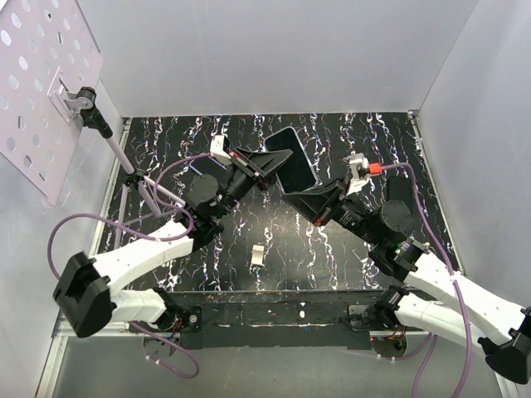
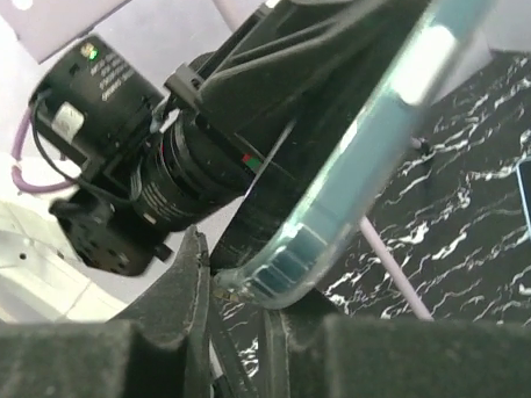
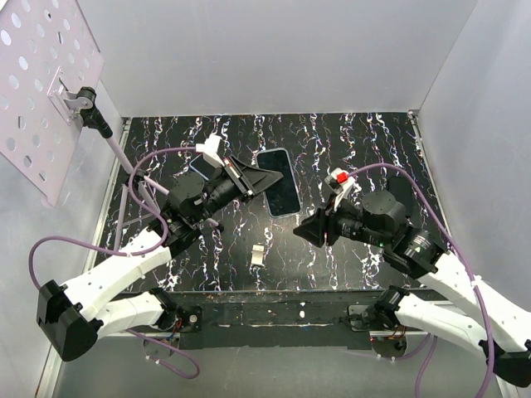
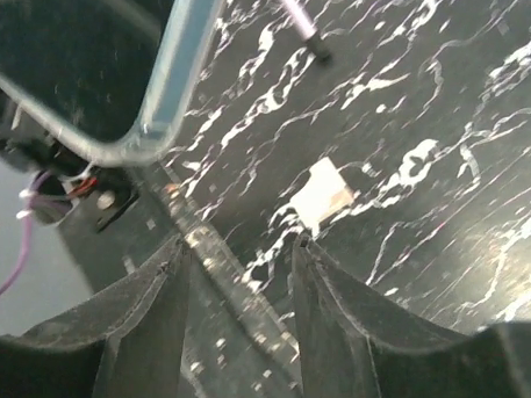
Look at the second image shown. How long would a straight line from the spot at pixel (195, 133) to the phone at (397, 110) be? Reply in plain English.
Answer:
In the real scene, the spot at pixel (195, 133) and the phone at (397, 110) are separated by 13.9cm, point to point.
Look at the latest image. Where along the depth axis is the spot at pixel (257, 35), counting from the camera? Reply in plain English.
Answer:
Relative to the camera, the spot at pixel (257, 35) sits at a depth of 50.1cm.
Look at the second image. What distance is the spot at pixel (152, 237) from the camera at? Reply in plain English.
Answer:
From where the picture was taken, the spot at pixel (152, 237) is about 28.0cm away.
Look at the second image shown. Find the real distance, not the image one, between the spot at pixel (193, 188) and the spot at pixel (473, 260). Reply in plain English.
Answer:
Measured point to point, the spot at pixel (193, 188) and the spot at pixel (473, 260) are 42.9cm apart.
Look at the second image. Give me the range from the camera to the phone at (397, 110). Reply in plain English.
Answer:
The z-distance from the camera to the phone at (397, 110) is 9.0cm.
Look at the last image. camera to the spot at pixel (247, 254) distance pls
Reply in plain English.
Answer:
The z-distance from the camera to the spot at pixel (247, 254) is 42.9cm.
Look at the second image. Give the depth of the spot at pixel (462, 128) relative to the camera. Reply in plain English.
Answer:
Looking through the camera, the spot at pixel (462, 128) is about 75.1cm away.
